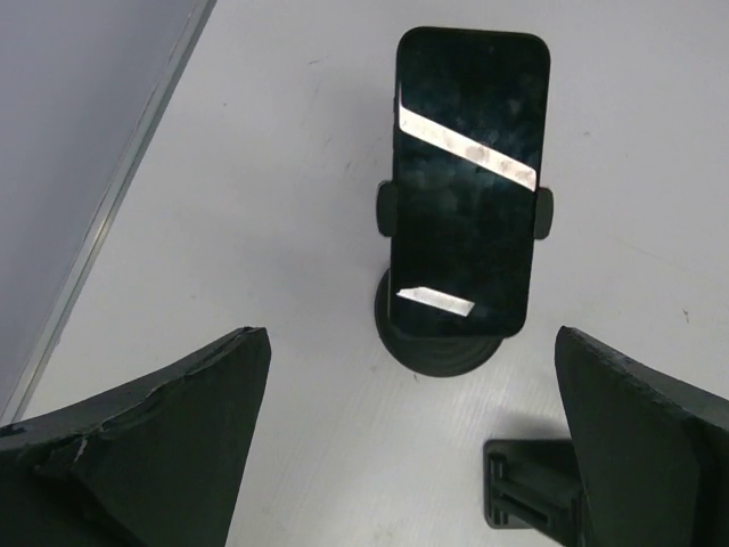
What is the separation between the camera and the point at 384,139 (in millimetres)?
448

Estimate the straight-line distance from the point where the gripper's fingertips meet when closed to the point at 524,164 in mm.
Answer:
124

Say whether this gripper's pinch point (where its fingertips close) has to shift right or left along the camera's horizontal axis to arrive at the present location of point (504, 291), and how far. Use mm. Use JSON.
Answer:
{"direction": "right", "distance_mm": 56}

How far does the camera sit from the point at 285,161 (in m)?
0.455

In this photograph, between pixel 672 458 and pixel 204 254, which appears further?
pixel 204 254

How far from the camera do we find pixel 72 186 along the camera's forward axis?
18.26 inches

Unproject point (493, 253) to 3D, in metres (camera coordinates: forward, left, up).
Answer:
(0.238, -0.064, 0.010)

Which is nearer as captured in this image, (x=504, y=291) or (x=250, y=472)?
(x=504, y=291)

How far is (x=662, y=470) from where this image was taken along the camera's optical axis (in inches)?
3.12

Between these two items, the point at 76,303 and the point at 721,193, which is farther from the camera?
the point at 76,303

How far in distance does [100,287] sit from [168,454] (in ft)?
1.359

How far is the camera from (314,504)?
0.418m

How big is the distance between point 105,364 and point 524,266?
14.88 inches

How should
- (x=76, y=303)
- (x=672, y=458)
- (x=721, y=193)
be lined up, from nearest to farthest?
(x=672, y=458) < (x=721, y=193) < (x=76, y=303)

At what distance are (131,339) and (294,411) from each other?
0.156 meters

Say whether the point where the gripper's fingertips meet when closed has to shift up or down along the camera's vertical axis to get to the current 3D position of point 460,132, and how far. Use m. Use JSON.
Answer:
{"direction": "up", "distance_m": 0.085}

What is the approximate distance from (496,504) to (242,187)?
344 millimetres

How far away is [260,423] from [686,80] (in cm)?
49.0

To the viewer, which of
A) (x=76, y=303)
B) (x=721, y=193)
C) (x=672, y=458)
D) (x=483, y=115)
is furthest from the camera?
(x=76, y=303)

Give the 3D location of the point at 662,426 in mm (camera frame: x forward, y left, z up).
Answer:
(79, -51, -26)

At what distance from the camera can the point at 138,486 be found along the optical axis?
0.275 feet

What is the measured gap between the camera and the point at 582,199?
42.3cm

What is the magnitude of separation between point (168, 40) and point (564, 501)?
0.512 m

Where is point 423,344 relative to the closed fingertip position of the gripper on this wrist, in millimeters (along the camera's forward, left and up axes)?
(261, -36, -39)

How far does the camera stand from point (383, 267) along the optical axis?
435 mm

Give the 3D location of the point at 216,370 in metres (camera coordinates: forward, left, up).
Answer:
(0.115, 0.033, -0.022)

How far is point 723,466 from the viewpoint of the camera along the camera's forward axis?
6.2 centimetres
